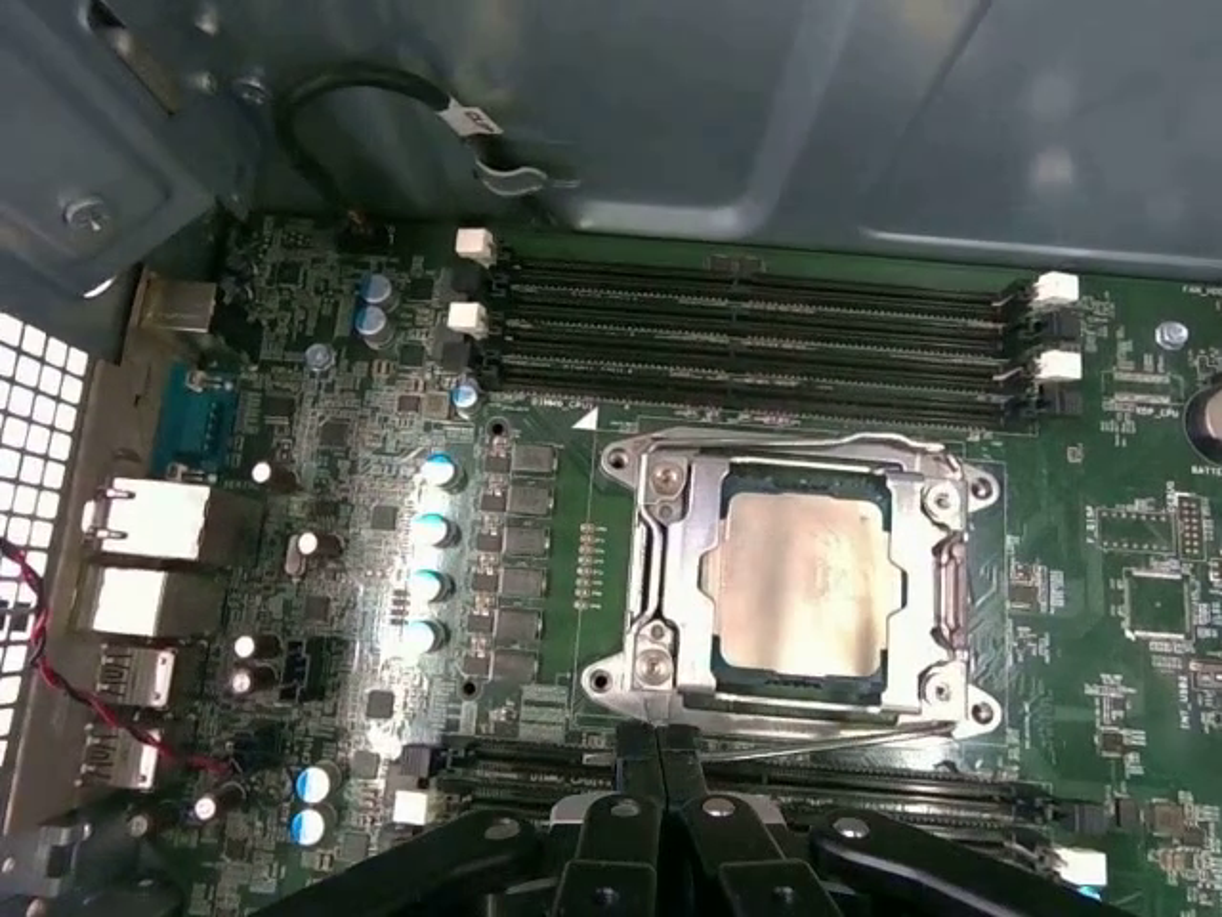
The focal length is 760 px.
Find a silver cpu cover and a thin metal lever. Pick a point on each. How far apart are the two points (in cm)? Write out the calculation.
Silver cpu cover: pixel (673, 572), depth ≈ 18.6 cm
Thin metal lever: pixel (841, 742), depth ≈ 18.2 cm
Gap across the image ≈ 5.7 cm
Depth gap = 18.6 − 18.2 = 0.4 cm
Distance = √(gap across the image² + depth gap²) = √(5.7² + 0.4²) = 5.7 cm
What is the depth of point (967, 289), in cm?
20.2
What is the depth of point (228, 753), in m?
0.17
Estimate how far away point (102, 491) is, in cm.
16.5
